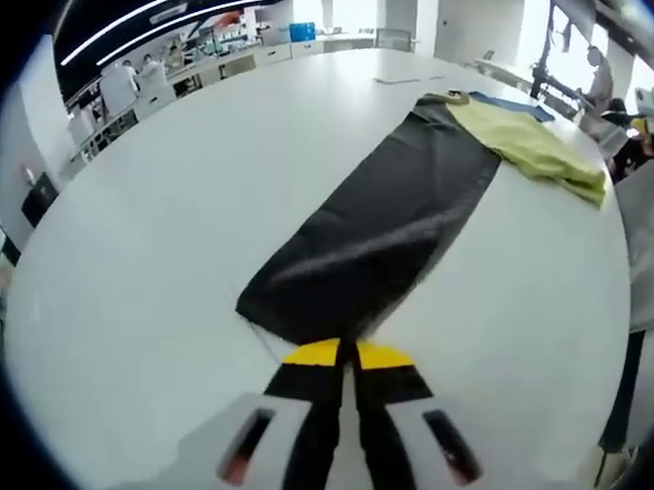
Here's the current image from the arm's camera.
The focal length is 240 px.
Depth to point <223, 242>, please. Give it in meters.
It's about 0.180 m away.

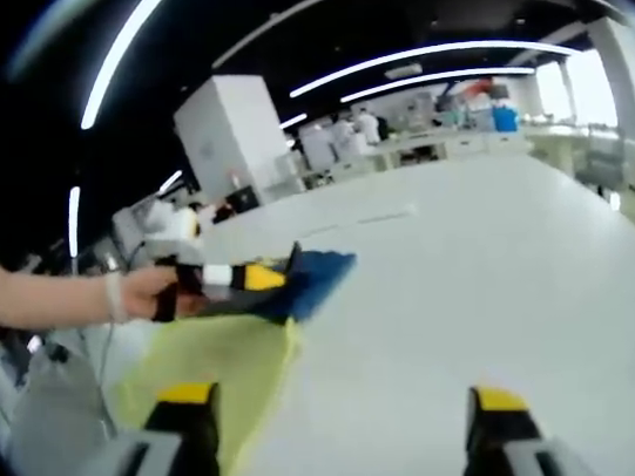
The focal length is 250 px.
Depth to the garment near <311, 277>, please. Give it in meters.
It's about 0.366 m away.

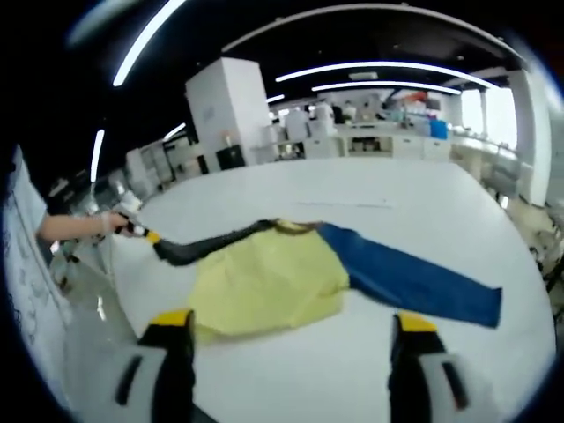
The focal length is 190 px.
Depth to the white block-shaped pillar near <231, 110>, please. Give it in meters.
It's about 2.349 m away.

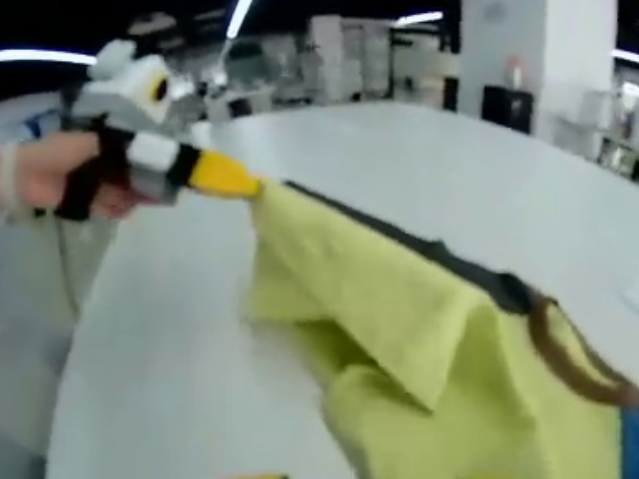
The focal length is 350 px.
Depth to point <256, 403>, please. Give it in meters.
It's about 0.215 m away.

